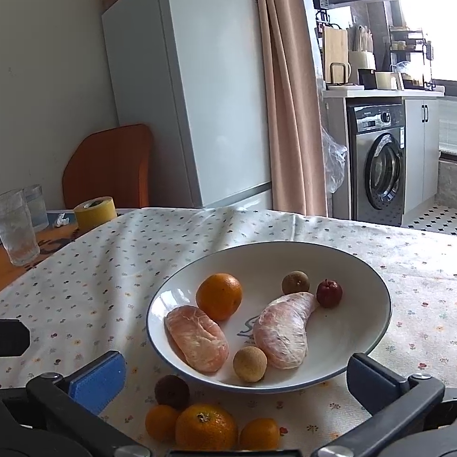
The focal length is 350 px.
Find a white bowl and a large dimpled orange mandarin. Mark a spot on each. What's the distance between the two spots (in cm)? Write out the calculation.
White bowl: at (344, 330), depth: about 28.3 cm
Large dimpled orange mandarin: at (220, 292), depth: about 30.8 cm
Offset in the image plane: about 11.1 cm
Depth offset = 30.8 - 28.3 = 2.5 cm
Straight-line distance = sqrt(offset in the image plane^2 + depth offset^2) = sqrt(11.1^2 + 2.5^2) = 11.4 cm
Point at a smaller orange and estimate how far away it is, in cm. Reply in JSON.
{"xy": [261, 435], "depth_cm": 19.6}
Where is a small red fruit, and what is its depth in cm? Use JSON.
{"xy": [328, 290], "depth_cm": 31.1}
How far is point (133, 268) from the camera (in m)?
0.45
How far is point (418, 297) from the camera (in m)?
0.32
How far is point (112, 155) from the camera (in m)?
1.20
